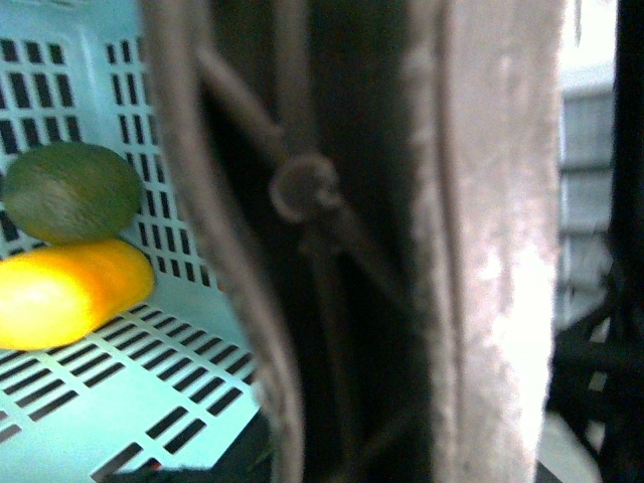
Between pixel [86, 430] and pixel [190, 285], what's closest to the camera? pixel [86, 430]
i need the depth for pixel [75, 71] roughly 264 millimetres
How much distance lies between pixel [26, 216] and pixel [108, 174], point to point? roughly 51 millimetres
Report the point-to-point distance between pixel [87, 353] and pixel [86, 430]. roughly 61 millimetres
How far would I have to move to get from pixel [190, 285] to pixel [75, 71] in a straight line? roughly 162 millimetres
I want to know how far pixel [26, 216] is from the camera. roughly 232 millimetres
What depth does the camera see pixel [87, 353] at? roughly 261 millimetres
